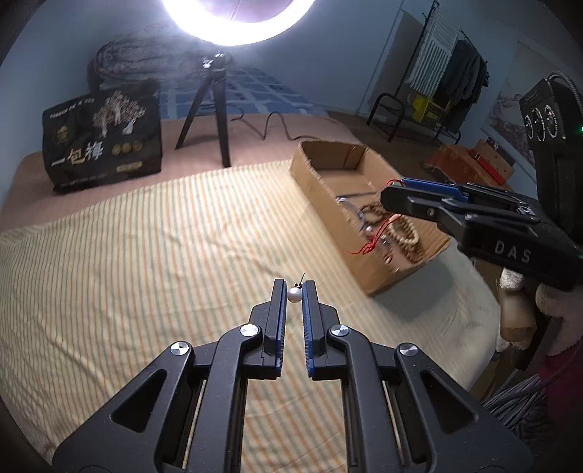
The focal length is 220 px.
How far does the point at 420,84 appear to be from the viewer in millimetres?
1456

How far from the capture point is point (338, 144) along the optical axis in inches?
15.55

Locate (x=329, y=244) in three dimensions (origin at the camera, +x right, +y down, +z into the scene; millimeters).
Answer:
(51, 20, 307)

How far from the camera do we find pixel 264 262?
26.2 cm

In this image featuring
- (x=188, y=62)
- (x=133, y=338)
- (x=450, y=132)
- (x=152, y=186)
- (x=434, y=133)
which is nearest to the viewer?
(x=133, y=338)

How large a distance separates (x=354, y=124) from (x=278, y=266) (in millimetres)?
1861

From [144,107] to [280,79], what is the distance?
157.7 centimetres

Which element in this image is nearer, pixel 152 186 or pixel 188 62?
pixel 152 186

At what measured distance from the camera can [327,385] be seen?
183mm

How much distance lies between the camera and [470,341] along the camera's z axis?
24.8cm

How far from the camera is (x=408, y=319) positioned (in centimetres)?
25.4

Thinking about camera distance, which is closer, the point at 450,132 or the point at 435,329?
the point at 435,329

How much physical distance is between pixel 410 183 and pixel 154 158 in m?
0.363

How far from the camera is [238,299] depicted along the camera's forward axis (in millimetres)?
224

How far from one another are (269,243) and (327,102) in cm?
195.9

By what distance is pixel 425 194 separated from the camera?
121 millimetres

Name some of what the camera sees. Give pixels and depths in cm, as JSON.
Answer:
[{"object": "pearl earring", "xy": [293, 295], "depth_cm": 11.6}]

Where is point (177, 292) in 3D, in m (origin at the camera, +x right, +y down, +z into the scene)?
(-0.121, 0.067, 0.209)
